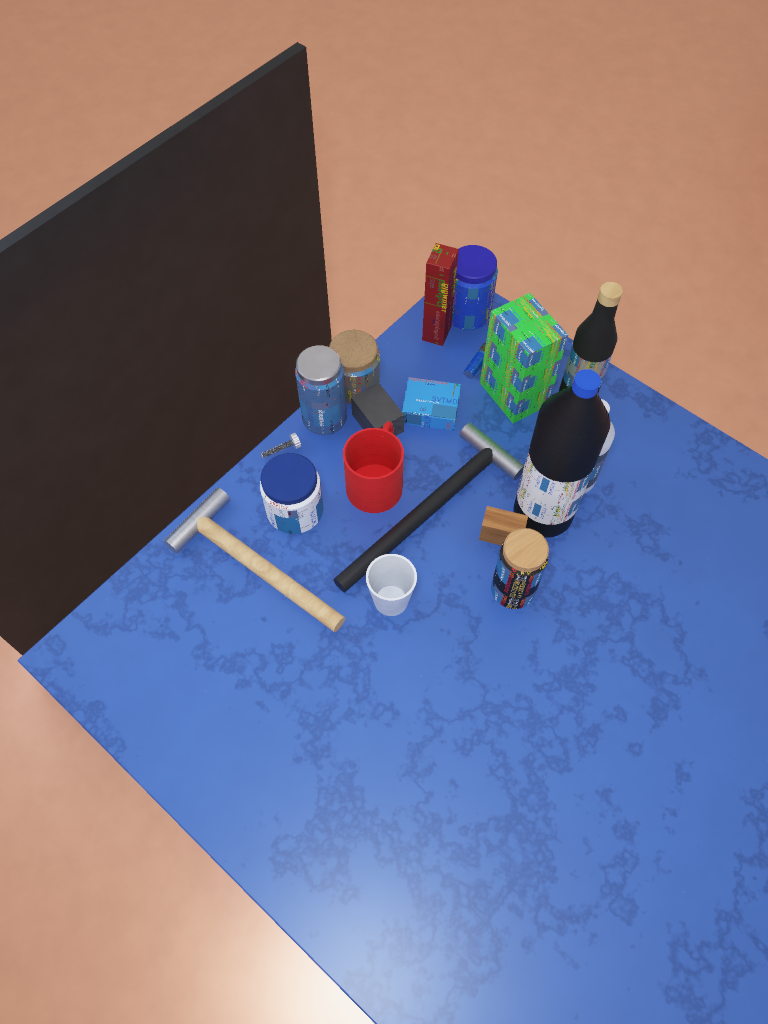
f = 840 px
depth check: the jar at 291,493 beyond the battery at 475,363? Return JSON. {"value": false}
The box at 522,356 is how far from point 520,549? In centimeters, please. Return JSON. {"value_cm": 29.5}
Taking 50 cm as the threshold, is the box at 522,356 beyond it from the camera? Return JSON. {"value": true}
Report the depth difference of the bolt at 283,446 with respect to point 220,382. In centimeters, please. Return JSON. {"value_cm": -45.7}
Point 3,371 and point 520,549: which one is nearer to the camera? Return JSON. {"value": "point 520,549"}
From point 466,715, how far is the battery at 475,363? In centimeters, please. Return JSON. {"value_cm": 56.4}
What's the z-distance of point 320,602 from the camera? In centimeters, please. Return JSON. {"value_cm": 114.3}
